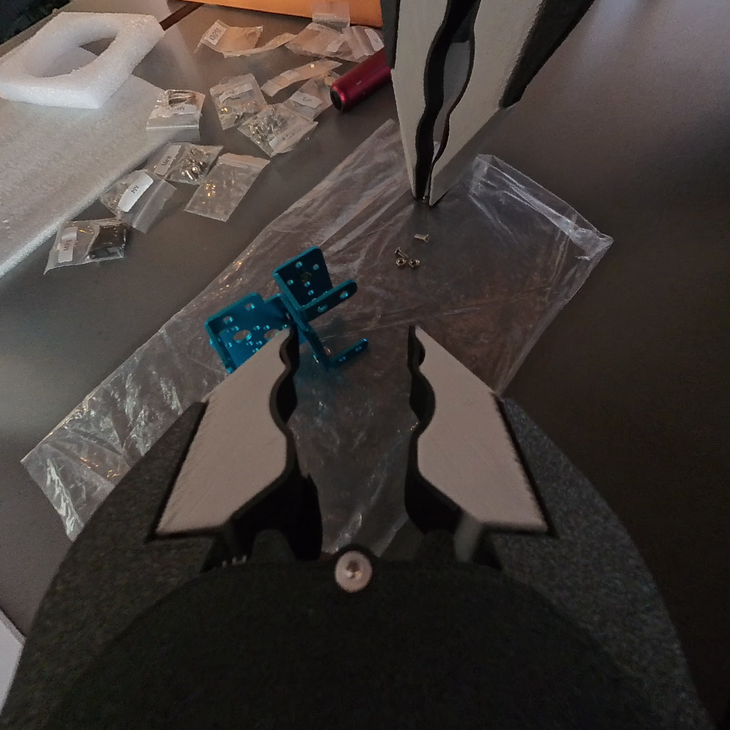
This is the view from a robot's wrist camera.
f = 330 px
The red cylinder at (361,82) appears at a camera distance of 234 millimetres.
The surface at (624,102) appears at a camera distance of 217 millimetres.
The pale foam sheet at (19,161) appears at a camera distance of 263 millimetres.
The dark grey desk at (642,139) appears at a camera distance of 204 millimetres.
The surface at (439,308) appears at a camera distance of 180 millimetres.
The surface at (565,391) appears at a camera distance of 158 millimetres.
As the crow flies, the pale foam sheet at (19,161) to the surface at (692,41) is 522 millimetres.
